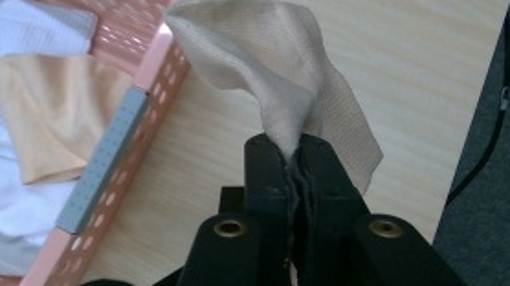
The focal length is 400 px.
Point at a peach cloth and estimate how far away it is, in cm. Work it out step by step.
Location: (59, 94)
Edges: (56, 57), (56, 180)
Span in the image = 180 - 57 = 123 px
Physical span ≈ 8.0 cm
Distance = focal length × physical span / span in the image = 400 × 8.0 / 123 = 26.0 cm
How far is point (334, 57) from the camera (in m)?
0.292
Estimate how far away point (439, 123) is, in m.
0.276
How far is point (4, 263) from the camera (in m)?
0.253
